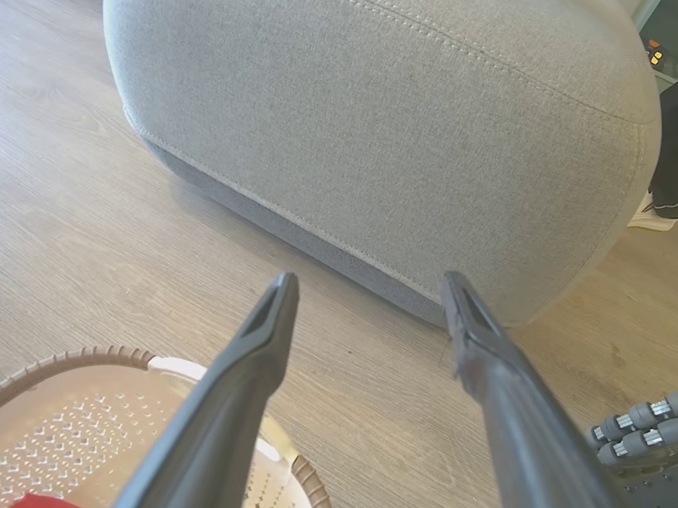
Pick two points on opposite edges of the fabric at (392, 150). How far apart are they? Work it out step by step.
Actual size: about 50.3 cm
Opposite edges: (165, 150), (657, 150)
Size in pixels = 657 - 165 = 492 px
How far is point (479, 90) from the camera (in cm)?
26.8
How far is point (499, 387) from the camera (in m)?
0.07
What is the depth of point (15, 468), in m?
0.23
